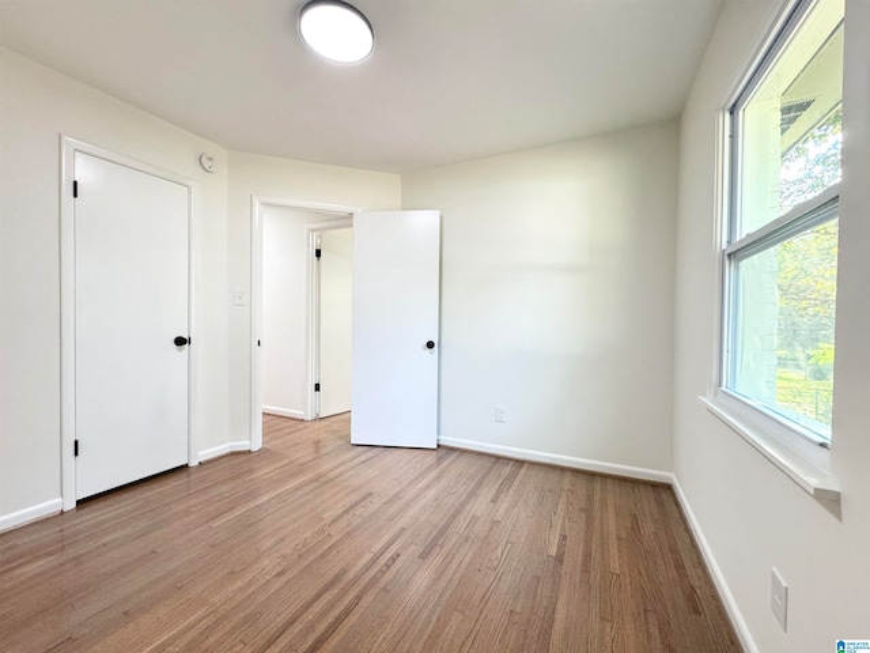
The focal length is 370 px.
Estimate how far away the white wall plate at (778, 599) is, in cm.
100.2
